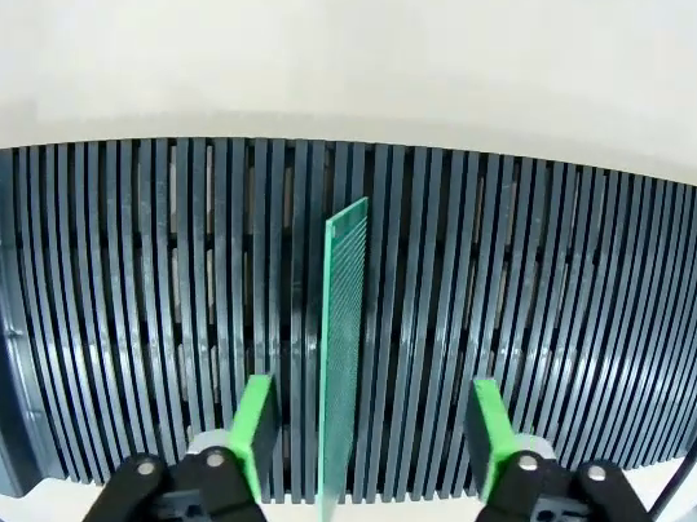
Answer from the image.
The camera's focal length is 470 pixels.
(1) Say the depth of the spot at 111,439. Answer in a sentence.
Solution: That's 201 millimetres.
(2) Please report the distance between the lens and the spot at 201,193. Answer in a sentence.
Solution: The spot at 201,193 sits about 178 millimetres away.
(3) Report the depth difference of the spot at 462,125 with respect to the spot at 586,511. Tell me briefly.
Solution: Just about 116 millimetres.
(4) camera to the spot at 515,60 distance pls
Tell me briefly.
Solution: Around 195 millimetres.
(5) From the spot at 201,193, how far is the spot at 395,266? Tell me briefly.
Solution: ~86 millimetres
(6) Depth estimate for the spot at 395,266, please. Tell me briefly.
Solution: 194 millimetres from the camera.
